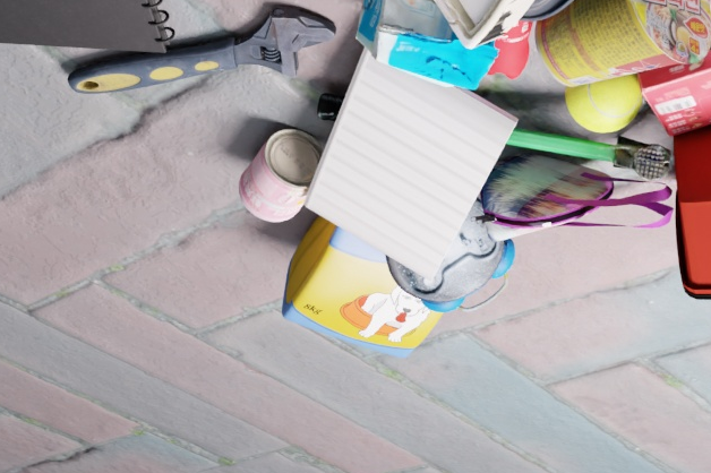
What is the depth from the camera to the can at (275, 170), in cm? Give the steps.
Opposite edges: (293, 128), (262, 220)
Physical span parallel to the image plane: about 9.6 cm
Span in pixels = sqrt((293 - 262)^2 + (220 - 128)^2) = 97 px
Focal length: about 1040 px
Distance = focal length * physical span / span in pixels = 1040 * 9.6 / 97 = 102.9 cm
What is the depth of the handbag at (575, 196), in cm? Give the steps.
Opposite edges: (481, 204), (670, 187)
Physical span parallel to the image plane: about 17.2 cm
Span in pixels = sqrt((670 - 481)^2 + (204 - 187)^2) = 190 px
Distance = focal length * physical span / span in pixels = 1040 * 17.2 / 190 = 94.1 cm
